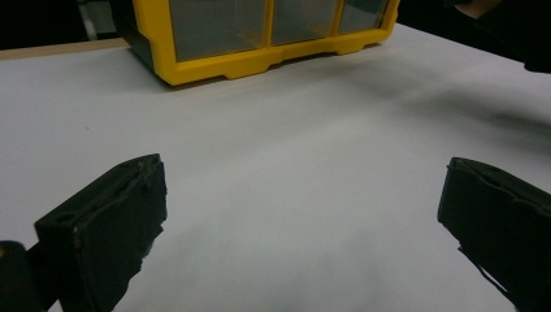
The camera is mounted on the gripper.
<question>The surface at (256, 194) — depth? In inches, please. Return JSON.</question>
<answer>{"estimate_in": 7.7}</answer>
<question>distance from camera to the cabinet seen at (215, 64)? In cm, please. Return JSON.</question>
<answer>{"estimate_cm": 29.9}</answer>
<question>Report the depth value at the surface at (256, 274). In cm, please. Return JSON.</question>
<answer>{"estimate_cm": 15.1}</answer>
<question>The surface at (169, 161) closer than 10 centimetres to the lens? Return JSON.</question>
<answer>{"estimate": false}</answer>
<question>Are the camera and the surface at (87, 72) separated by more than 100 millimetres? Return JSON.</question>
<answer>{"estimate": true}</answer>
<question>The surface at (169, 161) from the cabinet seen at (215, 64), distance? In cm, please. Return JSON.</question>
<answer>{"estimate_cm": 13.6}</answer>
